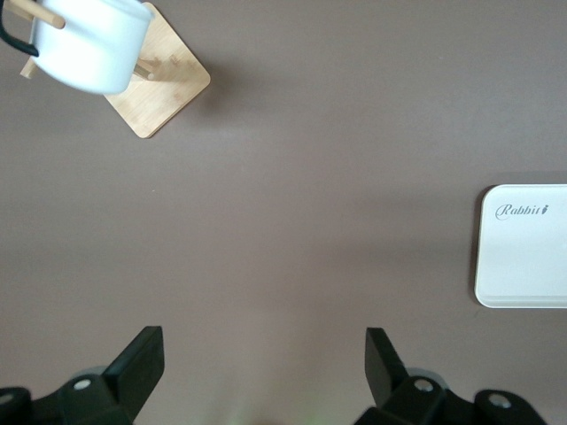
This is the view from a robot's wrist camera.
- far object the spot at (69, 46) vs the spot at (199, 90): The spot at (199, 90)
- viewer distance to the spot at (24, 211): 62.3 cm
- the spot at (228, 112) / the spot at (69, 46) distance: 30.5 cm
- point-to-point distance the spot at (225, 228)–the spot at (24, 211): 37.2 cm
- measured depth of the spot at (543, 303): 61.2 cm
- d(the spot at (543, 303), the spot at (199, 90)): 70.9 cm
